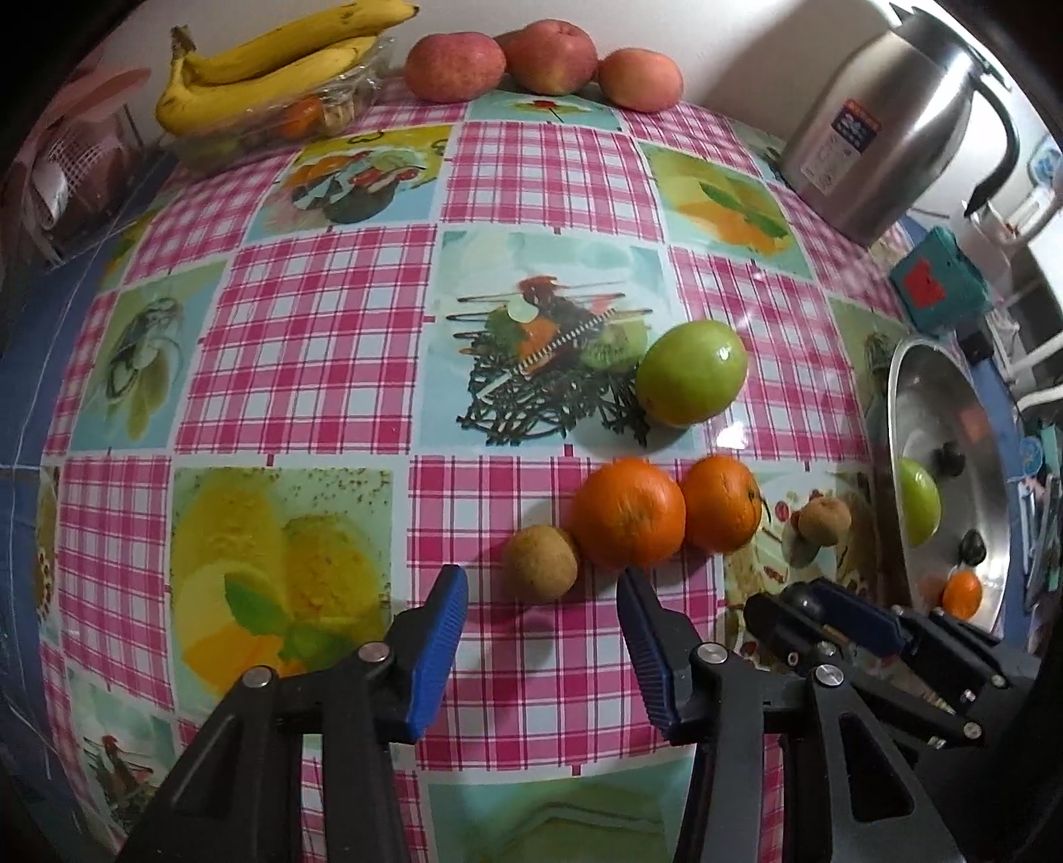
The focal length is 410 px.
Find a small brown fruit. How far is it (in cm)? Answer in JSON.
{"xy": [540, 563], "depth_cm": 12.7}
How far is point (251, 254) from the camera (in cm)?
16.5
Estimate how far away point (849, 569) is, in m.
0.165
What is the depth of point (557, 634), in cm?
14.3
